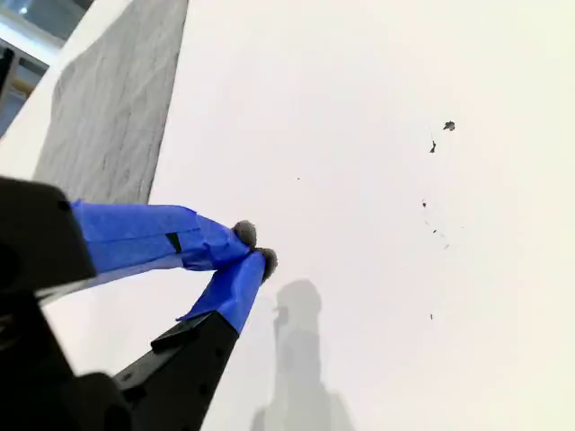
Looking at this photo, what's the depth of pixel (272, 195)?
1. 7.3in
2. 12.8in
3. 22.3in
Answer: 1. 7.3in
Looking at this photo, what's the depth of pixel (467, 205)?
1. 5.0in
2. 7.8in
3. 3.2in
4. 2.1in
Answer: 1. 5.0in
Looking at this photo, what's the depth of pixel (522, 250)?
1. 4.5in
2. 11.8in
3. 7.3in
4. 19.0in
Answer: 1. 4.5in
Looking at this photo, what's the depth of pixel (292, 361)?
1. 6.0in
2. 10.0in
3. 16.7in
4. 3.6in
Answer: 1. 6.0in
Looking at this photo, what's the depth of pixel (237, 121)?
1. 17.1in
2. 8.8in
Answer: 2. 8.8in
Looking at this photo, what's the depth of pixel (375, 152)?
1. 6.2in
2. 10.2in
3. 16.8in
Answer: 1. 6.2in
